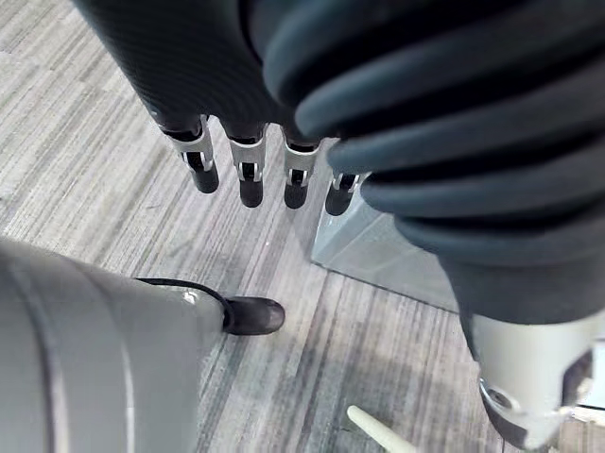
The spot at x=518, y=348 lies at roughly 81 mm from the camera.
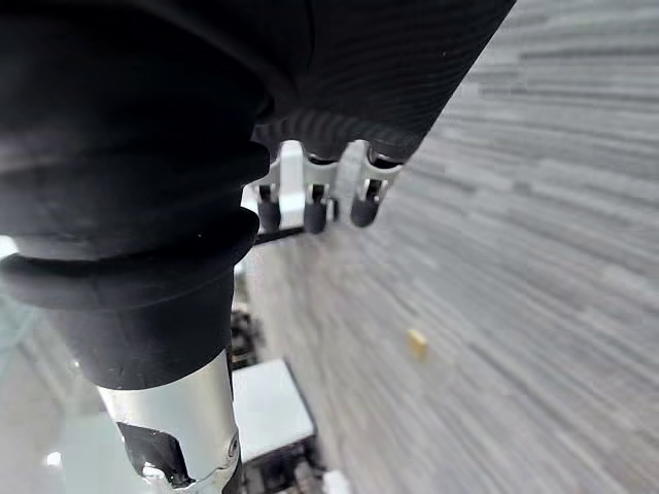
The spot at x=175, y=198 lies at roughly 54 mm from the camera.
